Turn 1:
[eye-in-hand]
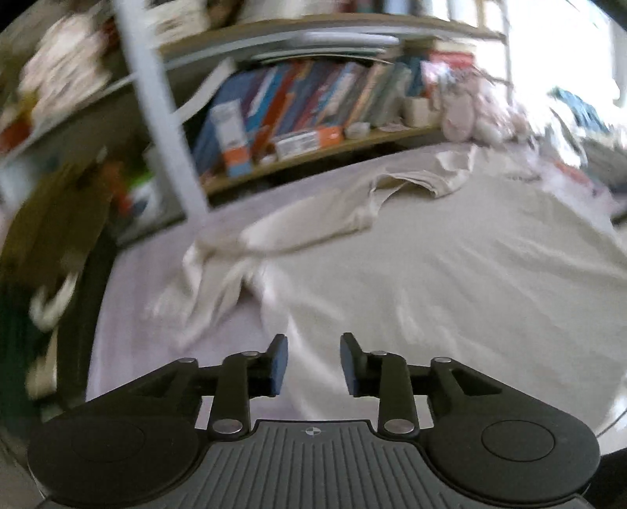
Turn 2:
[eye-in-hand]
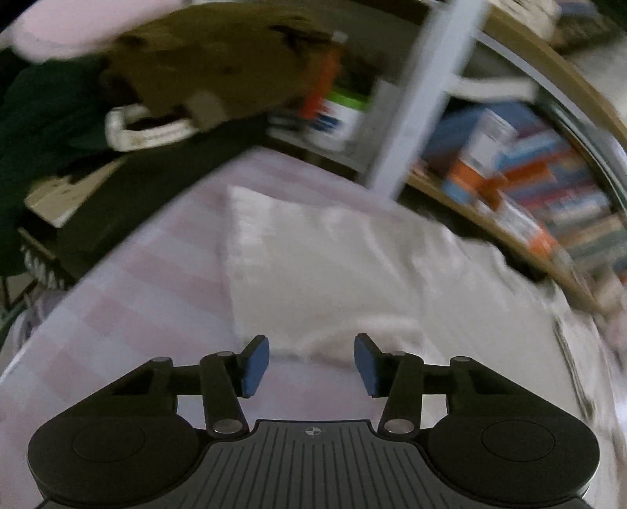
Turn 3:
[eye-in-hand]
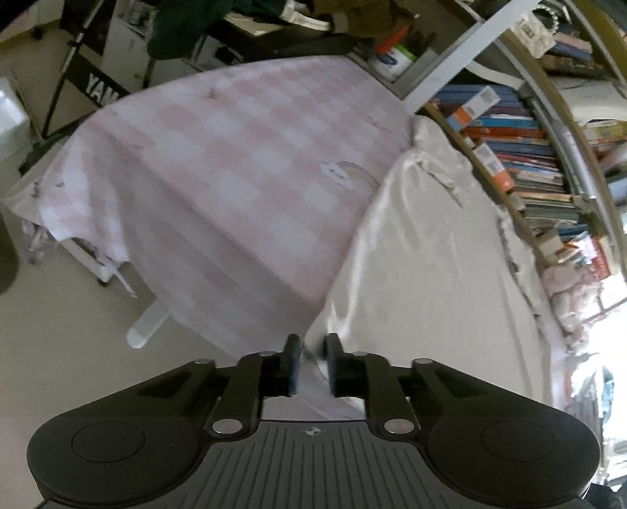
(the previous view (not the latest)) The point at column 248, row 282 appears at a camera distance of 21 cm.
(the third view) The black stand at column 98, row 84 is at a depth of 72 cm.
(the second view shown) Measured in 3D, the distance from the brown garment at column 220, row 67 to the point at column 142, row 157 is 12 cm.
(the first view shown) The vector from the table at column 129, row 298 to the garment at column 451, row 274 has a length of 43 cm.
